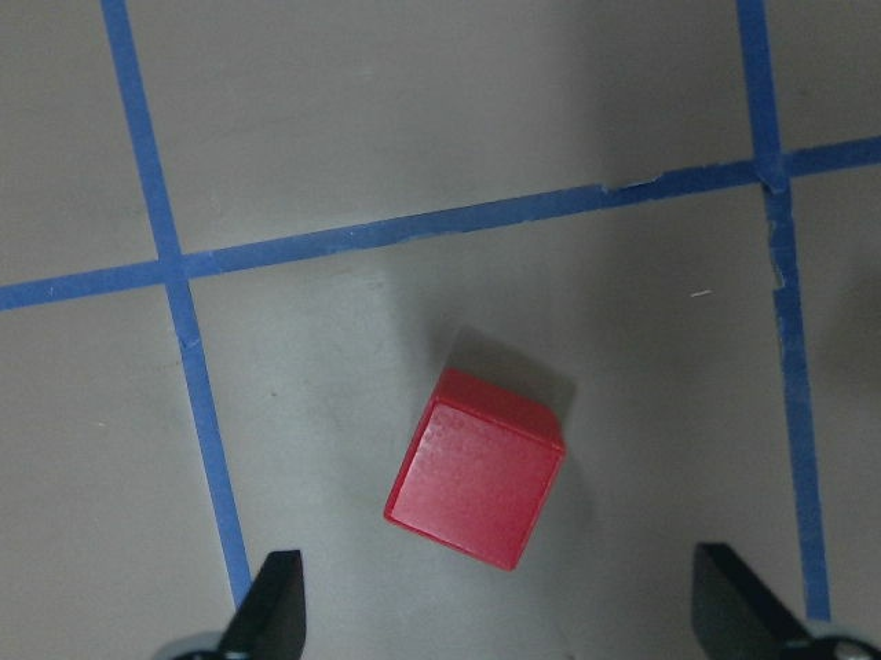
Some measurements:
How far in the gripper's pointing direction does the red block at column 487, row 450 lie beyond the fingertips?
~5.1cm.
